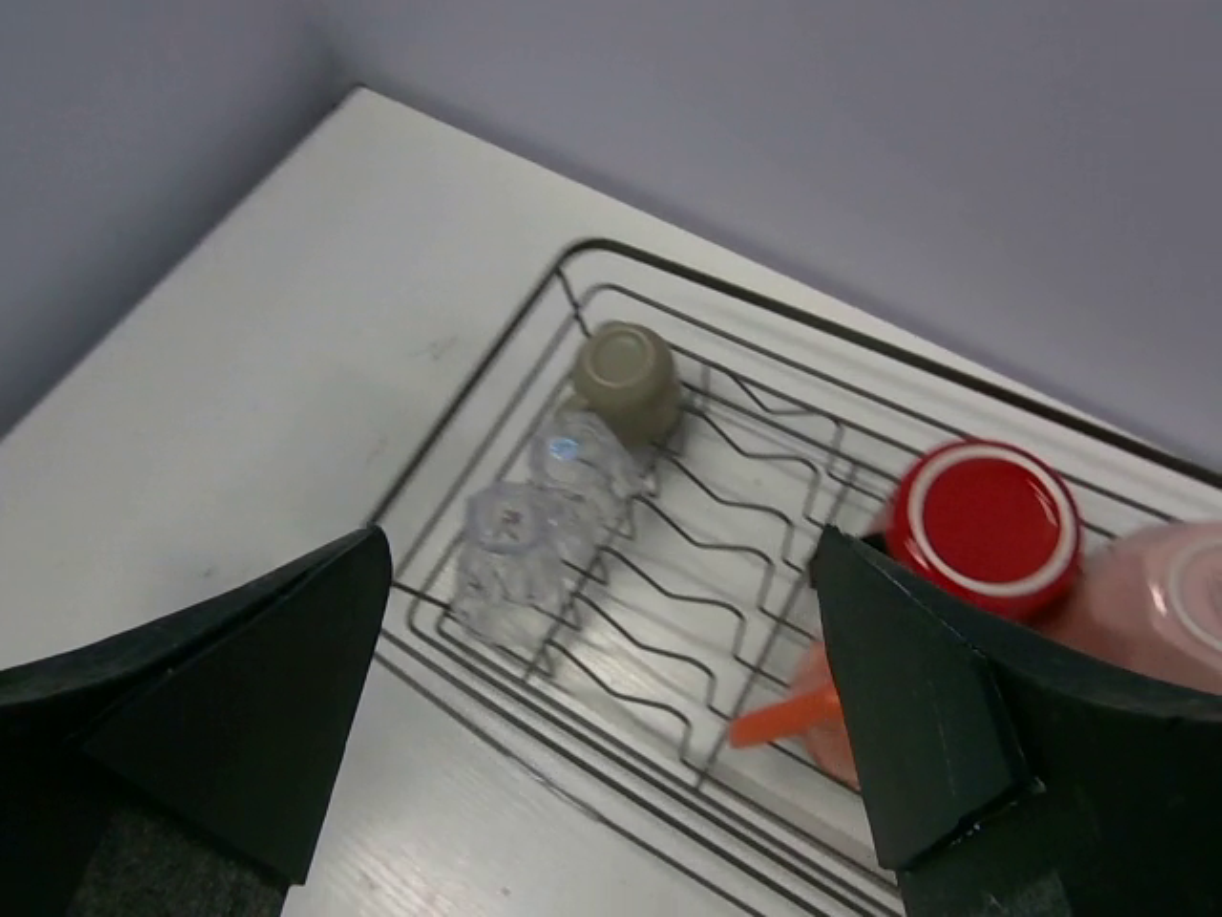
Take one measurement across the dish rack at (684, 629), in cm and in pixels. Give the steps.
Physical size ~ 28.8 cm
Edge pixels: (615, 788), (904, 350)
Apparent size = sqrt((904 - 615)**2 + (788 - 350)**2) = 525 px
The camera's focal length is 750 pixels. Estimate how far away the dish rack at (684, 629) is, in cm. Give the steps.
Depth = focal length * physical size / apparent size = 750 * 28.8 / 525 = 41.1 cm
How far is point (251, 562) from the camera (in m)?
0.493
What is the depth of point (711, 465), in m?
0.480
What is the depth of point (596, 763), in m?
0.417
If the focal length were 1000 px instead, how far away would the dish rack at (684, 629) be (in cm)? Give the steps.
Depth = focal length * physical size / apparent size = 1000 * 28.8 / 525 = 54.9 cm
